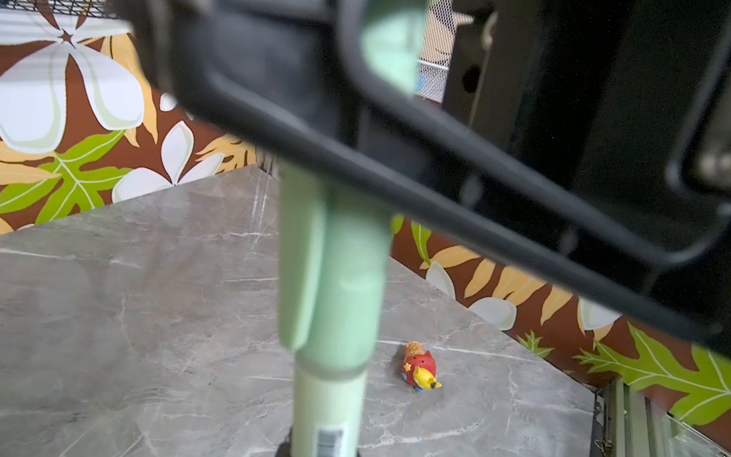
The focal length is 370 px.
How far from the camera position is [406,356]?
465 mm

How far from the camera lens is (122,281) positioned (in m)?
0.42

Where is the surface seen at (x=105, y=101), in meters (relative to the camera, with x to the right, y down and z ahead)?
(-0.353, -0.160, 0.469)

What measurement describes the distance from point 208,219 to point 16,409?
35.0 cm

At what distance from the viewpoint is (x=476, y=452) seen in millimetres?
421

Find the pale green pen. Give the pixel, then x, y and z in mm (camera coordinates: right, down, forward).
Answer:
(323,445), at (-7, 34, 59)

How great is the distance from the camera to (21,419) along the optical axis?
0.897 ft

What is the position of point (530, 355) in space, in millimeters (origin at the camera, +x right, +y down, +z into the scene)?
(244, 182, 590)

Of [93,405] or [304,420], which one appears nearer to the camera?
[304,420]

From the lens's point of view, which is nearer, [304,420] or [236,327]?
[304,420]

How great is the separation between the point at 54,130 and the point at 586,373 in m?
0.84

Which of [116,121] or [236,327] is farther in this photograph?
[116,121]

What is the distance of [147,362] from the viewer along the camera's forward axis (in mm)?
356

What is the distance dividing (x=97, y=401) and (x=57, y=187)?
30.6cm

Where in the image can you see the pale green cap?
[338,284]

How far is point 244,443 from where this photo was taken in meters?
0.33

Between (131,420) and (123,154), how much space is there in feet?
1.24

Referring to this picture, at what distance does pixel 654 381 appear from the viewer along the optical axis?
0.59m

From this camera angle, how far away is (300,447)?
6.1 centimetres
